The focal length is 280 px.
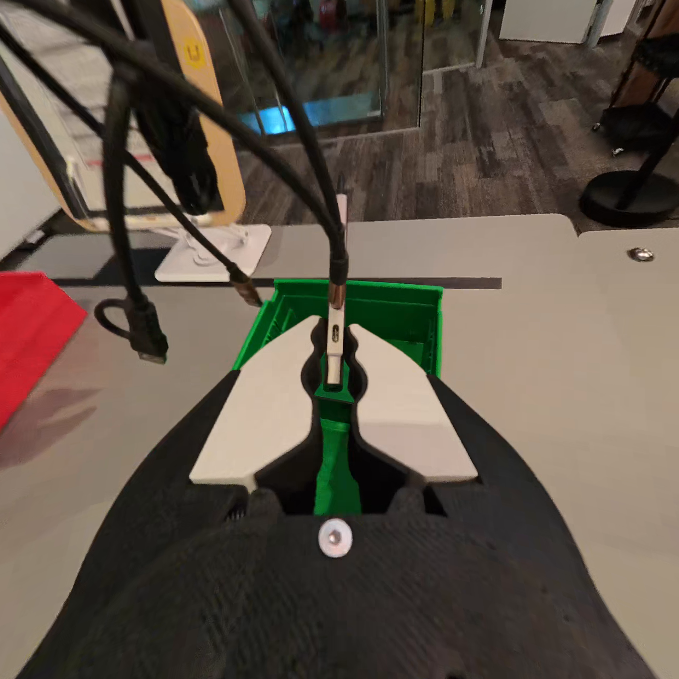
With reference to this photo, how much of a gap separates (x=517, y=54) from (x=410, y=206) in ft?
8.520

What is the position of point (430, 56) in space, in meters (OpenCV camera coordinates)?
(1.043, -3.256, 3.276)

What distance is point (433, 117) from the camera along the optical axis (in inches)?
93.89

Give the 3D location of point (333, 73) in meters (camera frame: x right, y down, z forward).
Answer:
(-0.077, -3.325, 3.559)

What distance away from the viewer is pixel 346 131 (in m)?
2.556

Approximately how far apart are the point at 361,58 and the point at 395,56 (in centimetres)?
105.8

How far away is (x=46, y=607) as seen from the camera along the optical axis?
0.995 ft

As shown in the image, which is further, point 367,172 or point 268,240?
point 367,172

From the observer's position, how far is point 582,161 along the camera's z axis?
5.571ft

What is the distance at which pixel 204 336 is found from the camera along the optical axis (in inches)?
18.95

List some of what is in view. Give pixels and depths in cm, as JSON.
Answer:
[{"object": "red bin", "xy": [29, 330], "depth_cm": 47.2}, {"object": "copper plug", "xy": [246, 290], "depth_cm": 22.2}, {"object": "black connector", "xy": [149, 341], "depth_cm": 14.1}, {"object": "copper collar", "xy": [338, 290], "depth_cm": 12.2}, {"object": "slim silver hub", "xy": [336, 341], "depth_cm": 12.5}, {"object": "green bin", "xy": [404, 305], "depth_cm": 35.2}]

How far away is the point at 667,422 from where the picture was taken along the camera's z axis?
0.304 metres

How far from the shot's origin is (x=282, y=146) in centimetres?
263.6

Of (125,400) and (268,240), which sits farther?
(268,240)

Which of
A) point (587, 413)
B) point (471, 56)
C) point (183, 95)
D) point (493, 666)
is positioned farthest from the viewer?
point (471, 56)

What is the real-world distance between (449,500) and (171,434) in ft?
0.225

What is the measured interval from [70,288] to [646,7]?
5.064 metres

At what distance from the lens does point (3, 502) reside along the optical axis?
1.241 ft
